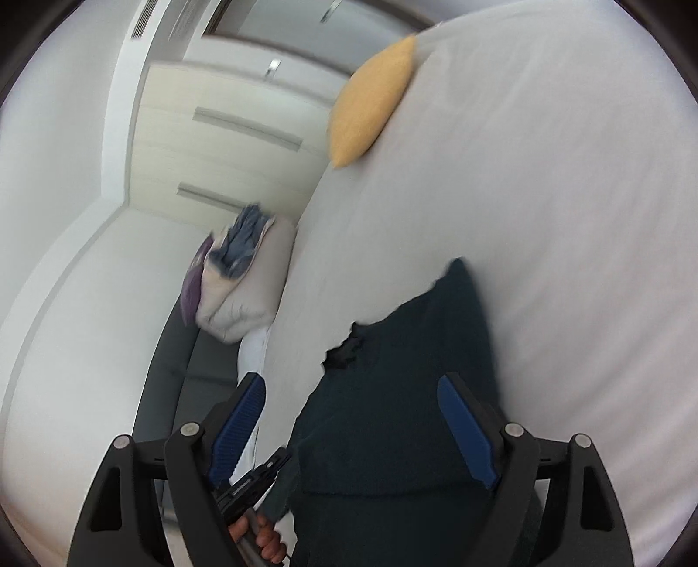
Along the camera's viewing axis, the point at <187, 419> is 119 cm out.
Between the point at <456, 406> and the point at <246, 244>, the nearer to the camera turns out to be the point at <456, 406>.
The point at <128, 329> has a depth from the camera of 137 cm.
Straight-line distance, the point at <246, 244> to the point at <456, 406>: 131 cm.
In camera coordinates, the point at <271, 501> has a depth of 48 cm.
